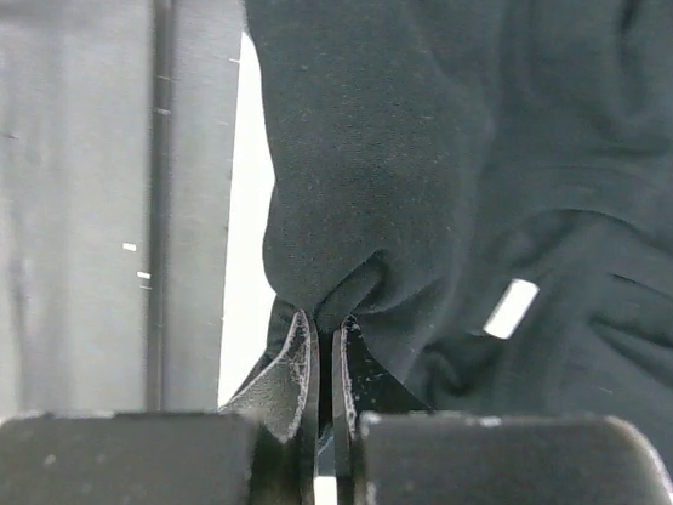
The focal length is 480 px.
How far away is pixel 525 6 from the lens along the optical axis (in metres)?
0.214

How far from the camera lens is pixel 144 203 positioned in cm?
22.1

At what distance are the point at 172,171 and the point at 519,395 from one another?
0.215m

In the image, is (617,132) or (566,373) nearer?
(617,132)

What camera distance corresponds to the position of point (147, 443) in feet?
0.107

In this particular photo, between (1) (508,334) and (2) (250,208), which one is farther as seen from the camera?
(1) (508,334)

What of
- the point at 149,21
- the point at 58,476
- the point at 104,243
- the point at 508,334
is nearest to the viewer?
the point at 58,476

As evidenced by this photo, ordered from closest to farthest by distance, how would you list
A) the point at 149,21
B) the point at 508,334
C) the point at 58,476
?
the point at 58,476, the point at 149,21, the point at 508,334

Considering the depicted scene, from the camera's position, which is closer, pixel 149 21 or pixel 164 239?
pixel 149 21

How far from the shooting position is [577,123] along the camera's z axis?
233mm

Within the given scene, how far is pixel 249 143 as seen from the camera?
0.222 meters

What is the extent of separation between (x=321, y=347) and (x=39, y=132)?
0.174 meters

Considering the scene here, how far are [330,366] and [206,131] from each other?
6.01 inches

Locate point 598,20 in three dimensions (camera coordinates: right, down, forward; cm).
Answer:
(12.0, -10.6, 21.7)

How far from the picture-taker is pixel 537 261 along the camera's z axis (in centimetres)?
25.1

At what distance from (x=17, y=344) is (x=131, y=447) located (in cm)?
24.3

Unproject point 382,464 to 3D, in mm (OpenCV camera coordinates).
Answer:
(3, 14, 32)

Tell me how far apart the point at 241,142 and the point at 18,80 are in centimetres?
9.6

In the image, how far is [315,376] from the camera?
0.311 ft

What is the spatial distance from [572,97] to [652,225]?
0.276 feet

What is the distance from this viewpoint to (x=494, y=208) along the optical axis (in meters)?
0.237

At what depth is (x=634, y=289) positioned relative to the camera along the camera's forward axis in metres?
0.259

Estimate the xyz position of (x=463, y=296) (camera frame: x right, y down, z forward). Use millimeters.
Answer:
(66, 23, 245)
